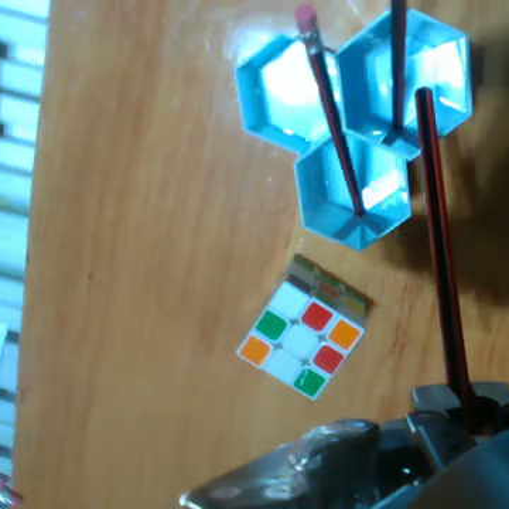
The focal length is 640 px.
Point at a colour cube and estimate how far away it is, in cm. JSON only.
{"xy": [303, 338], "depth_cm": 36.9}
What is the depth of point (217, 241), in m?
0.411
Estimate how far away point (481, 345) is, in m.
0.430
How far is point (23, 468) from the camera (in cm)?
47.2
